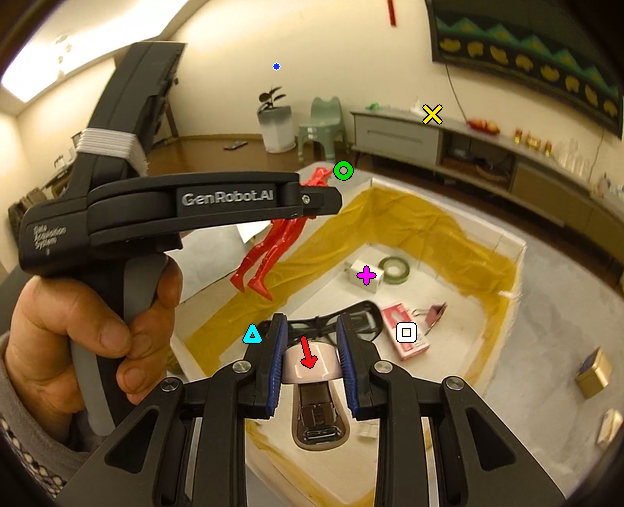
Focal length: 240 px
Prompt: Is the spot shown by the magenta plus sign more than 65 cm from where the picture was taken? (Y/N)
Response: N

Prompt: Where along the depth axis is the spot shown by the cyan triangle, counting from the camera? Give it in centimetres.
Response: 25.7

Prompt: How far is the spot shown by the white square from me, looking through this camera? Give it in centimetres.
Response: 23.8

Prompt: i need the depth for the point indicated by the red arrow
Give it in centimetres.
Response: 8.8

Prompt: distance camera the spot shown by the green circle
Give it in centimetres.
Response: 61.3

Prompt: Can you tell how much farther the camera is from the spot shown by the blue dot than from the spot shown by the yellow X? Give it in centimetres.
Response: 50.2

